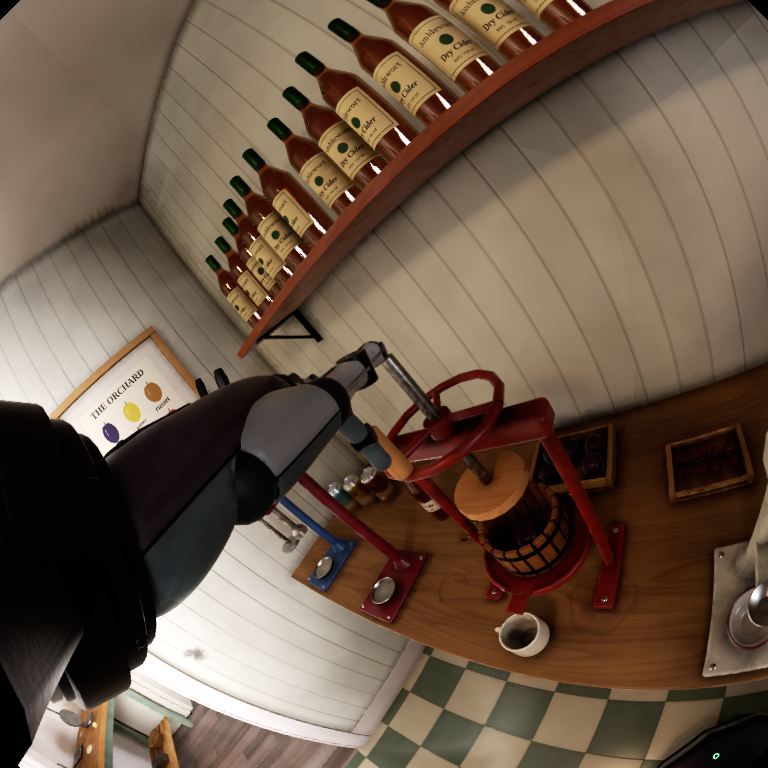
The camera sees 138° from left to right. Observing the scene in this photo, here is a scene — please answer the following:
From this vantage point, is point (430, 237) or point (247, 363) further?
point (247, 363)

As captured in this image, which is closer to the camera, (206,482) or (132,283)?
(206,482)

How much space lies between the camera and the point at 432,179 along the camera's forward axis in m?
0.523

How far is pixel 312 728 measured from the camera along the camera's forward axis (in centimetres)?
77.7

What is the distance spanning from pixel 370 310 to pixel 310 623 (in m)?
1.206

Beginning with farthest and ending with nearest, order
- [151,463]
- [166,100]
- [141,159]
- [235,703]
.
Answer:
[141,159], [235,703], [166,100], [151,463]

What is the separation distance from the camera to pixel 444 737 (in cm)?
74.3

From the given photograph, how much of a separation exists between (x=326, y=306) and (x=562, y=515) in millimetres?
777

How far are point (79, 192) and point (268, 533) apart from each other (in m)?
1.518

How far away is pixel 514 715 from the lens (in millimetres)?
694

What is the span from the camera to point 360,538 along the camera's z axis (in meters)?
0.959

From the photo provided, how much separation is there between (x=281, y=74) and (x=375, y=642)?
203.8cm

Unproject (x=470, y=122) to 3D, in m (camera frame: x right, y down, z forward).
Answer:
(0.115, -0.348, 0.313)

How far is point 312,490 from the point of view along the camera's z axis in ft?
2.094

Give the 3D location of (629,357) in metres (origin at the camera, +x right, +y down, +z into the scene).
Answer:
(0.523, -0.056, 0.537)

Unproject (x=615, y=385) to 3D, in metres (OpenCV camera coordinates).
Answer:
(0.528, 0.003, 0.594)

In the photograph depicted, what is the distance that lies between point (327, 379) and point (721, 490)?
2.085 ft

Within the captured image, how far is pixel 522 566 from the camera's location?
14.62 inches

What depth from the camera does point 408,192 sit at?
531 mm

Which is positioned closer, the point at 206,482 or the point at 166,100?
the point at 206,482

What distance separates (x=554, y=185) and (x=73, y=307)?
149.4 centimetres

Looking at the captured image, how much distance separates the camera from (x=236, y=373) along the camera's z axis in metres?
1.156

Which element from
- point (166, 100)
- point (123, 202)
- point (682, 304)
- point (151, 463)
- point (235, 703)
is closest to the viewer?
point (151, 463)
